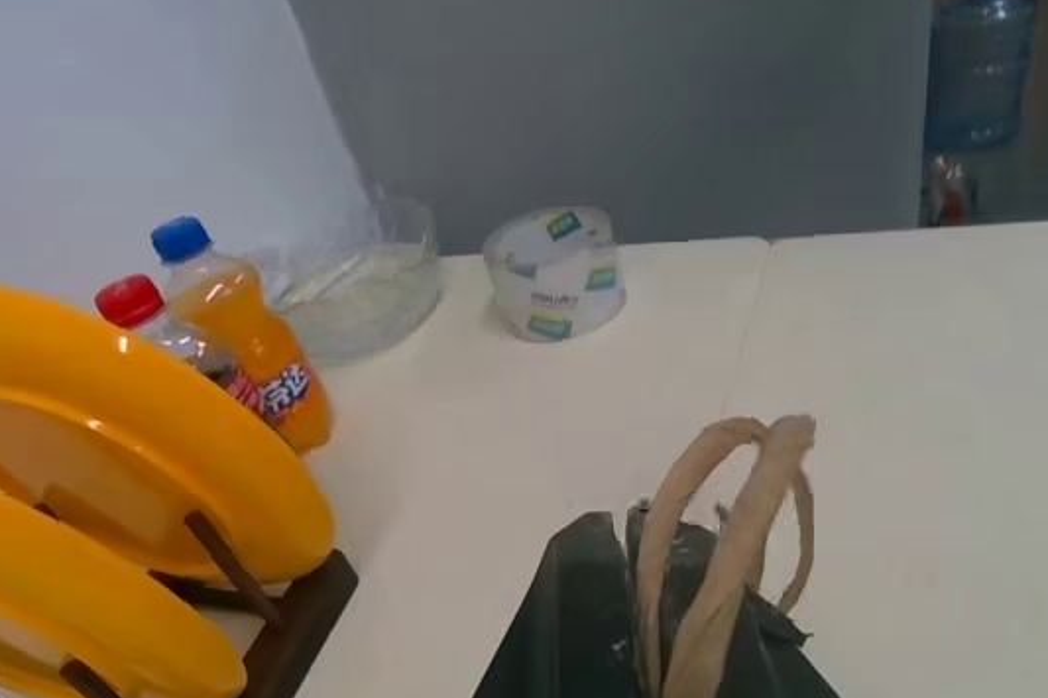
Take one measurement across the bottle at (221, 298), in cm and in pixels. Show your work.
True size: about 15.5 cm
Opposite edges: (158, 226), (331, 423)
Size in the image = sqrt((331 - 158)^2 + (423 - 226)^2) = 262 px
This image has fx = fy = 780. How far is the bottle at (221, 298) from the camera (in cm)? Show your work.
Distance from the camera = focal length * true size / size in the image = 780 * 15.5 / 262 = 46.1 cm
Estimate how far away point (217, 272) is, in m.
0.432
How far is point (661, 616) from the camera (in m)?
0.069
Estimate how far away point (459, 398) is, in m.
0.512
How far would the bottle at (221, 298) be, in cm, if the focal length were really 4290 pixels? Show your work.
Distance from the camera = focal length * true size / size in the image = 4290 * 15.5 / 262 = 253.8 cm
